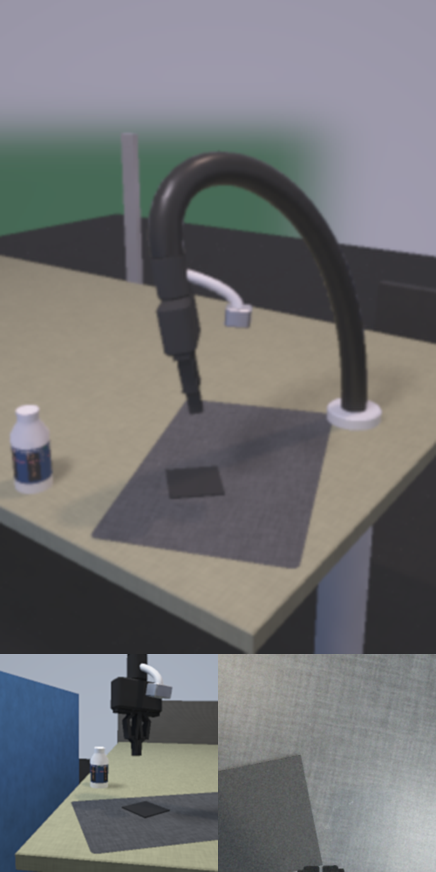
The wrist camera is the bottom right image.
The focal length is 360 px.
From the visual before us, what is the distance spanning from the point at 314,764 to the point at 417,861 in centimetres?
10.2

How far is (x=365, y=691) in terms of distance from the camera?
0.799ft

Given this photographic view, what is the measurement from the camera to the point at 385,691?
0.804ft

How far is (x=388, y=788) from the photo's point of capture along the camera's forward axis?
0.251 metres

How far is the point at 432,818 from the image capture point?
25.6 cm

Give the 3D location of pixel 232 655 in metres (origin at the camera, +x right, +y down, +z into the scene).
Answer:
(-0.062, -0.070, 0.233)

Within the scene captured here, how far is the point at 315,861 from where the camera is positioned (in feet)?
0.809

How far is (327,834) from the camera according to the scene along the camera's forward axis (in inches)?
9.80

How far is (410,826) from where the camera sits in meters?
0.255

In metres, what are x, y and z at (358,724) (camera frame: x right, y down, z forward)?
(0.021, -0.027, 0.245)

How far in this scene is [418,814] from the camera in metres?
0.255

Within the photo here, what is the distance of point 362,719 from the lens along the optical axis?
0.245 metres

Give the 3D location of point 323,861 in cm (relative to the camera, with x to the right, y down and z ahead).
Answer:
(-0.3, 6.8, 25.0)
